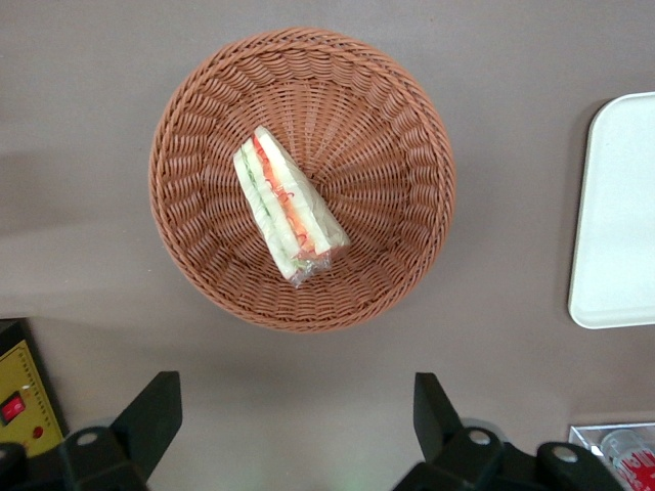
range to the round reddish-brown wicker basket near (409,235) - 42 centimeters
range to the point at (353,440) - 55 centimeters
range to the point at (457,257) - 46 centimeters
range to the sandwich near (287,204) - 34 centimeters
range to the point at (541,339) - 49 centimeters
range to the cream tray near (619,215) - 44 centimeters
